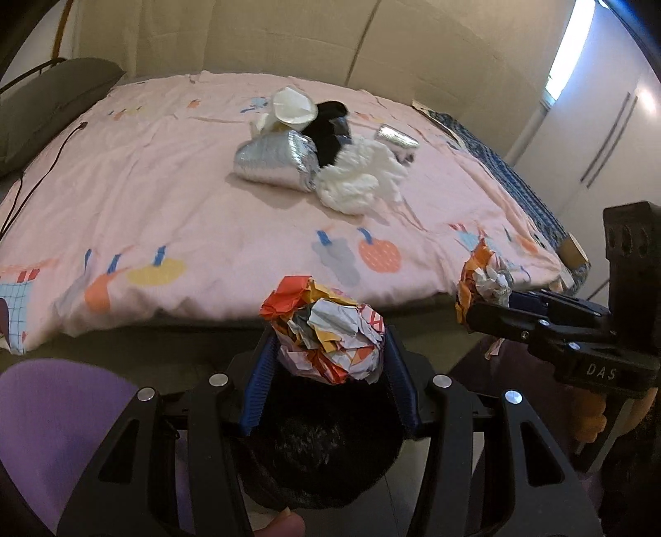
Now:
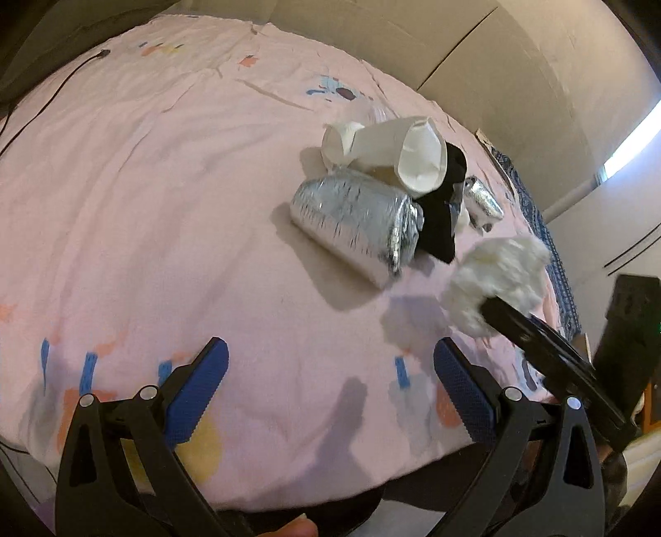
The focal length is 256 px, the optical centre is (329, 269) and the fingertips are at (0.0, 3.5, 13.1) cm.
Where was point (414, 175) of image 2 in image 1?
[290, 117]
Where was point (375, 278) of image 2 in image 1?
[297, 185]
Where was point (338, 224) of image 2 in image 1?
[263, 162]
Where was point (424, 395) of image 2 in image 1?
[349, 251]
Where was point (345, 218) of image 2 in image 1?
[265, 157]
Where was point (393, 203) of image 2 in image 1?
[287, 137]
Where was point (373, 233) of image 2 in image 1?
[282, 158]
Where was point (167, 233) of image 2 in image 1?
[160, 199]
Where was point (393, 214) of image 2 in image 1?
[288, 142]
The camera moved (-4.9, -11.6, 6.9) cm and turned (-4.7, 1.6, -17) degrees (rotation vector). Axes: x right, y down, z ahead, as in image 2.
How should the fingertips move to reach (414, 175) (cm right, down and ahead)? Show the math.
Same point in image 1: (290, 117)
Lens distortion: too large to triangulate
Estimated depth ≈ 14.3 cm
Right of the camera ≈ 5.2 cm
Down from the camera ≈ -5.8 cm
From the fingertips = (right, down, depth) - fingertips = (5.2, -5.8, 14.3) - (0.0, 3.5, 13.1) = (5.2, -9.3, 1.2) cm
Between the fingers? no
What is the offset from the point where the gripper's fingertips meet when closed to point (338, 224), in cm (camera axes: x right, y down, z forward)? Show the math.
Same point in image 1: (263, 162)
Lens distortion: too large to triangulate
Estimated depth ≈ 15.3 cm
Right of the camera = (x - centre x) · depth / focal length = (338 - 329) · 15.3 / 256 = 0.5 cm
Down from the camera = (y - centre y) · depth / focal length = (224 - 269) · 15.3 / 256 = -2.7 cm
From the fingertips = (right, down, depth) - fingertips = (0.5, -2.7, 15.3) - (0.0, 3.5, 13.1) = (0.5, -6.2, 2.2) cm
Between the fingers? no
